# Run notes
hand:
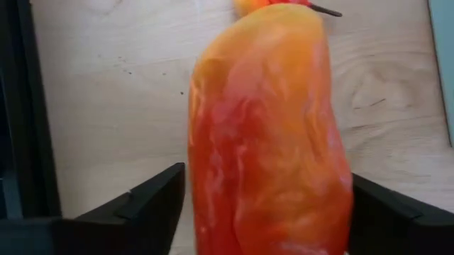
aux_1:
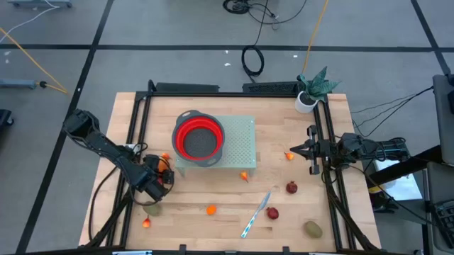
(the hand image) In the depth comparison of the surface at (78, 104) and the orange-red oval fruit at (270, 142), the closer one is the orange-red oval fruit at (270, 142).
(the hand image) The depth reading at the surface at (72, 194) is 11.9 cm.
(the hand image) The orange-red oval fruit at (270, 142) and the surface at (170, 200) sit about 4.3 cm from each other.
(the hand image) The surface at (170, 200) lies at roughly 8.5 cm from the camera.
